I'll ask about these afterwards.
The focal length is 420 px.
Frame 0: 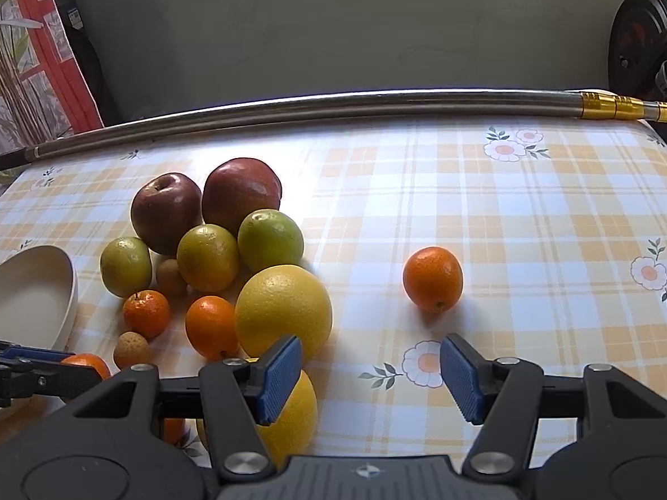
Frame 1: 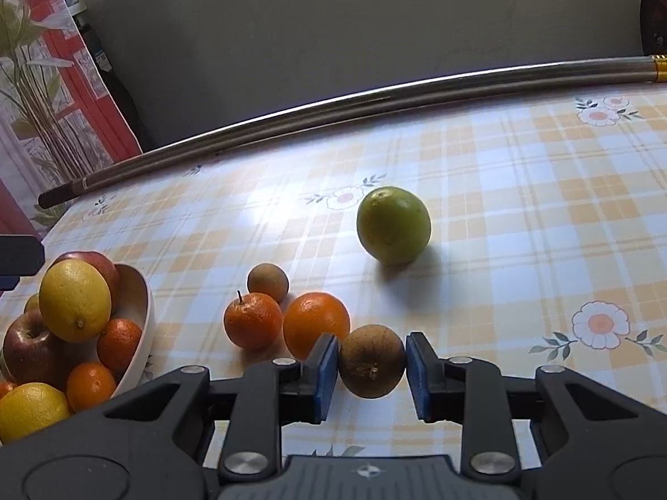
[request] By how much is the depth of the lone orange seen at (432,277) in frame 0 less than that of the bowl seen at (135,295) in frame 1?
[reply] 5.8 centimetres
